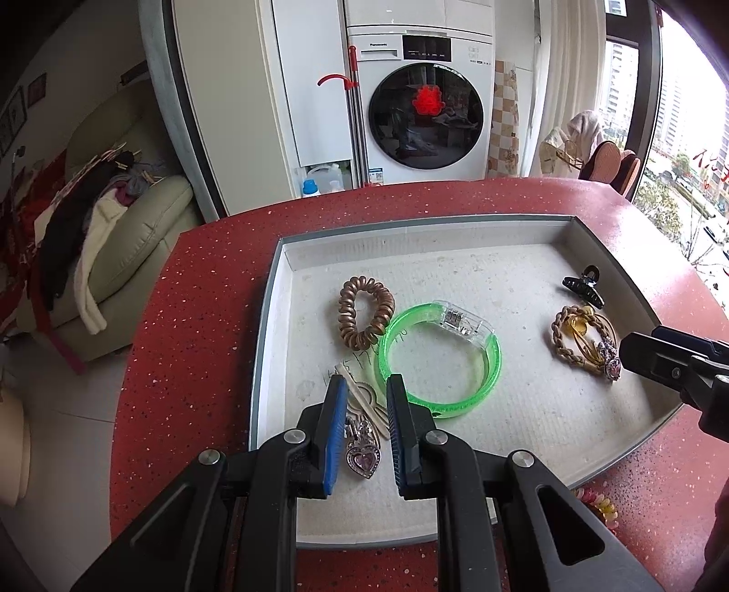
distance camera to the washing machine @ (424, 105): 88.7 centimetres.
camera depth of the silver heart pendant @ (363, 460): 13.1 centimetres.
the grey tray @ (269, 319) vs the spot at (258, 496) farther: The grey tray @ (269, 319).
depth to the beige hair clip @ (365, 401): 15.5 centimetres.
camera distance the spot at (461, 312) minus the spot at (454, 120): -76.8 centimetres.
